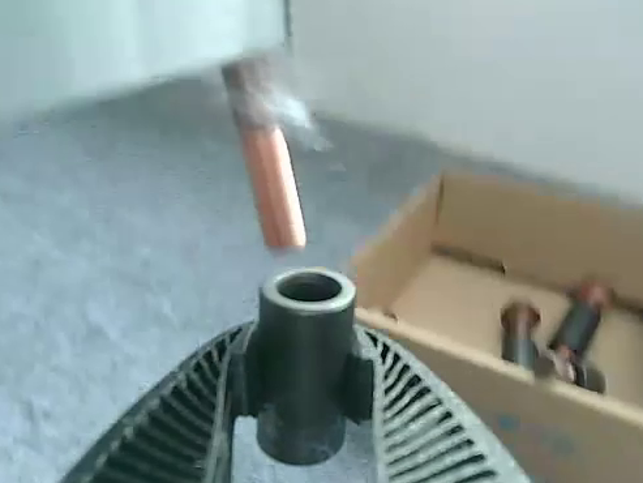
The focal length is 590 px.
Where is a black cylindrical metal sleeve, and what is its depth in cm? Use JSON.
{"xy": [304, 334], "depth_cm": 10.5}
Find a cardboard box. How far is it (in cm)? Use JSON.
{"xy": [472, 244], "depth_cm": 37.1}
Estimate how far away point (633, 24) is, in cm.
40.5
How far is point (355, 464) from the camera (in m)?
0.253
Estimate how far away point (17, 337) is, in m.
0.327
